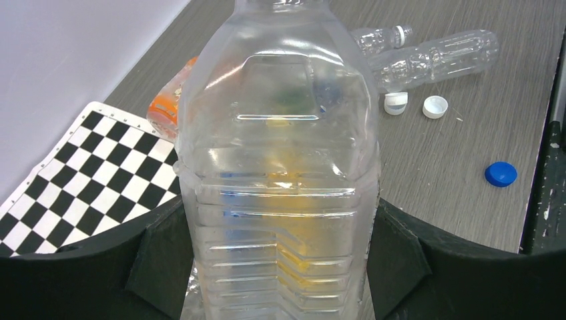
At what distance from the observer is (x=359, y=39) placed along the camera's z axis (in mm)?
431

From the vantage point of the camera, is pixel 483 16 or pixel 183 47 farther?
pixel 183 47

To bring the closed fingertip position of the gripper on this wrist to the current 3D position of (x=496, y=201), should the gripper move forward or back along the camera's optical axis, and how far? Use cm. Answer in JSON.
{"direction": "forward", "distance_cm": 19.6}

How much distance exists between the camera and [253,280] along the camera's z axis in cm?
12.0

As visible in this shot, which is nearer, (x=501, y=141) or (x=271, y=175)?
(x=271, y=175)

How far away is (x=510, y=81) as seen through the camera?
41.4cm

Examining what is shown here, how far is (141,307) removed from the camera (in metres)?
0.085

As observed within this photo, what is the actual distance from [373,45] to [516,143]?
23.3 centimetres

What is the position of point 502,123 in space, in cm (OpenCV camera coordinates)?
(29.8, -5.0, 38.7)

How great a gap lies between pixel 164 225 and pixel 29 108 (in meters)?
0.560

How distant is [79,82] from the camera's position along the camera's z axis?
1.777 feet

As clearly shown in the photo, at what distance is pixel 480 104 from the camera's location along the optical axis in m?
0.407

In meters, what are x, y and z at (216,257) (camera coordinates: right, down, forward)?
(-0.027, 0.039, 0.115)

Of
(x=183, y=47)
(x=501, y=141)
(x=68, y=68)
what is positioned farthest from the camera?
(x=183, y=47)

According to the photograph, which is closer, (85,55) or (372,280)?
(372,280)

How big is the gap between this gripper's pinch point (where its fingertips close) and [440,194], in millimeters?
294

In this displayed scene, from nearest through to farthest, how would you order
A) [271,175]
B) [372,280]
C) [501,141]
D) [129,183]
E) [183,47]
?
[271,175], [372,280], [501,141], [129,183], [183,47]

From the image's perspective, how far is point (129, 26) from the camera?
588 mm

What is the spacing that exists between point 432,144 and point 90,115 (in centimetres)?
60.3

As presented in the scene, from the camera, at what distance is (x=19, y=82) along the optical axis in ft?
1.522

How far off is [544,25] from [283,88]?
0.572 metres

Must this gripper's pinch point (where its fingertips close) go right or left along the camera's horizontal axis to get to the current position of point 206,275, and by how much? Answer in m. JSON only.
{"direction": "left", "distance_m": 0.029}

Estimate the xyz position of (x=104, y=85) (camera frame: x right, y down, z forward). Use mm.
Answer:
(-362, -153, 581)

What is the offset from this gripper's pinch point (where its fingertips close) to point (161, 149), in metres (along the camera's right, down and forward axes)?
(-0.199, -0.037, 0.332)

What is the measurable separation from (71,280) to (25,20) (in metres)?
0.583

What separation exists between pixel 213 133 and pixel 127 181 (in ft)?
1.433

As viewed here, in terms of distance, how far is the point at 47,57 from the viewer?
0.485 meters
